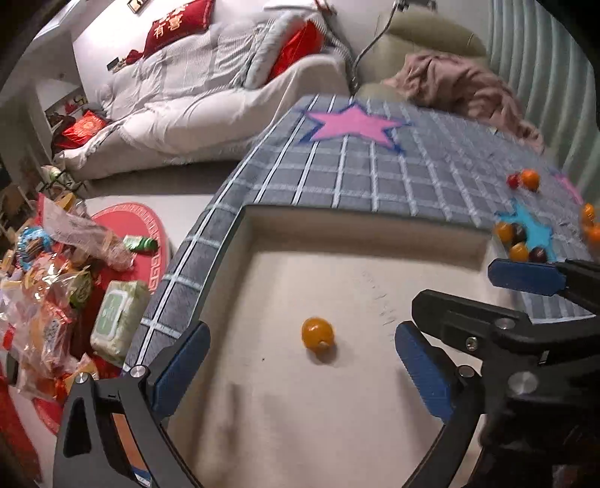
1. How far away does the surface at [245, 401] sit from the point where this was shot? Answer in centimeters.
11.7 cm
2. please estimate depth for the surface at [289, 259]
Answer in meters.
0.177 m
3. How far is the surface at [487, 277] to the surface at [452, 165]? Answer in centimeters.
19.3 cm
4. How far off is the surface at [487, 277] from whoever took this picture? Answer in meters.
0.145 m
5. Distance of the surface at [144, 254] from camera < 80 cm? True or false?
true
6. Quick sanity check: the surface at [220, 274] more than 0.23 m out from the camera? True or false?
false
